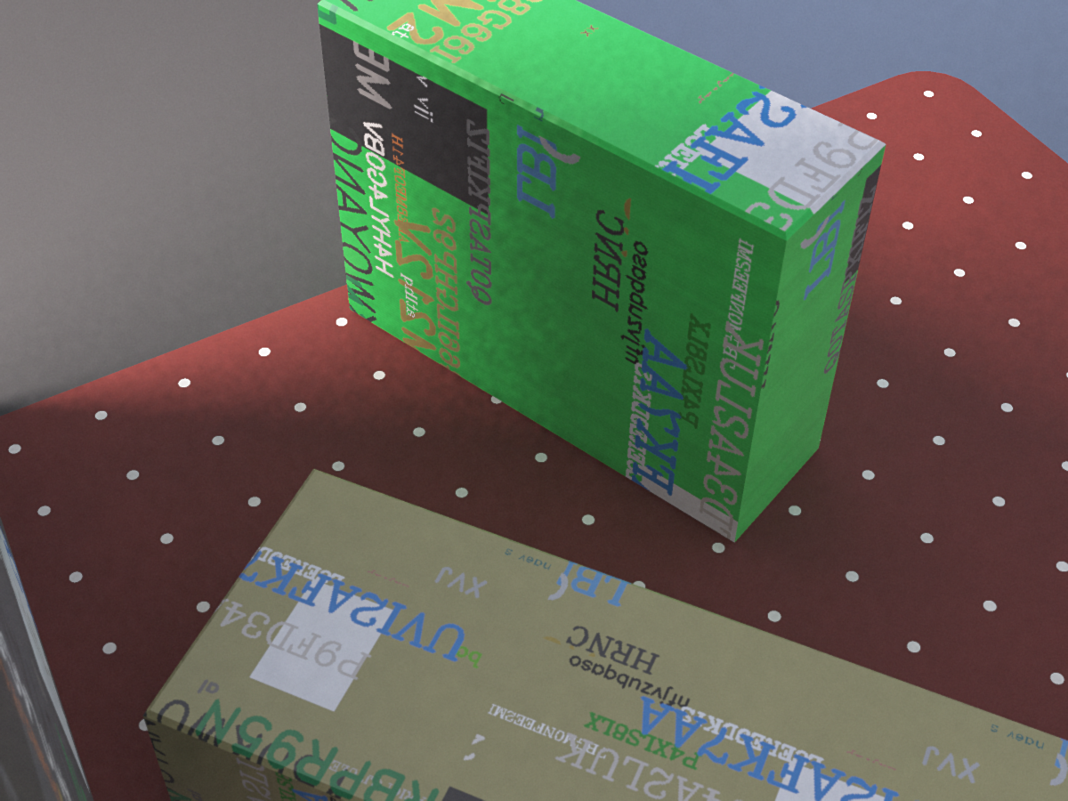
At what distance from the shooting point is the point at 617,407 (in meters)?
0.283

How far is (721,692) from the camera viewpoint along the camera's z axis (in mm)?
223

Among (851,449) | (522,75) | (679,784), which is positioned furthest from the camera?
(851,449)

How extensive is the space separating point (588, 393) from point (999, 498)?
79 mm

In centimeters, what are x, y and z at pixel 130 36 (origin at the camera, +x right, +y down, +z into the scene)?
(-9.8, -8.9, 38.7)

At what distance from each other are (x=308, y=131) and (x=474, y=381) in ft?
0.293

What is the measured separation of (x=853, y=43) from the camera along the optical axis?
26.50 inches

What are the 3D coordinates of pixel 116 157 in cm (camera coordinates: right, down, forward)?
(-9.4, -5.4, 35.6)

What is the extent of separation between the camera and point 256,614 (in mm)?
231

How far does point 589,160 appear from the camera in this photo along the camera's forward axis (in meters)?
0.248

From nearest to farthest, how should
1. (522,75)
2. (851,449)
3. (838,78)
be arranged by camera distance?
(522,75) → (851,449) → (838,78)

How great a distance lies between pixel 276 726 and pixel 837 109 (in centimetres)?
21.6

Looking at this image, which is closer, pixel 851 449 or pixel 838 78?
pixel 851 449

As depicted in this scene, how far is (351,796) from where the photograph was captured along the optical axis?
21.2cm

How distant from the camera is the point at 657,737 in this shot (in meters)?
0.219

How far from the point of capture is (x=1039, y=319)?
32.5 centimetres

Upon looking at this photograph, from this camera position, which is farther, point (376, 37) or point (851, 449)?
point (851, 449)

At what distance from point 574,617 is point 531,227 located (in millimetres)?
71

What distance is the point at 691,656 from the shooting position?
0.227 meters

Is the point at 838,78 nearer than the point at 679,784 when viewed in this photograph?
No

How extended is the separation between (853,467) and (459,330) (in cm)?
7.8

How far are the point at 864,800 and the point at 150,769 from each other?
0.114 metres

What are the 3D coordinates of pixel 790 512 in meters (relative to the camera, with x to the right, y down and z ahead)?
(0.047, 0.020, 0.290)
